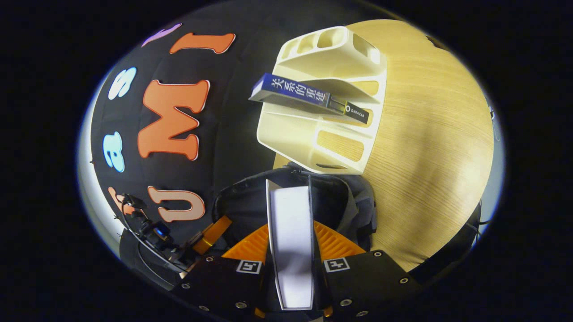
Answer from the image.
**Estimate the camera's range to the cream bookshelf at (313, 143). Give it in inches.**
17.7

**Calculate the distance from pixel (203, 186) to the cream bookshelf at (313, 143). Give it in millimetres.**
564

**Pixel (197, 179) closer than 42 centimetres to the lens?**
Nope

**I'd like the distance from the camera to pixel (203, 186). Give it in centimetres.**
62.1

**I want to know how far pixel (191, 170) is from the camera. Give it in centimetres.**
55.5

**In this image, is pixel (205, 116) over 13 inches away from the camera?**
Yep

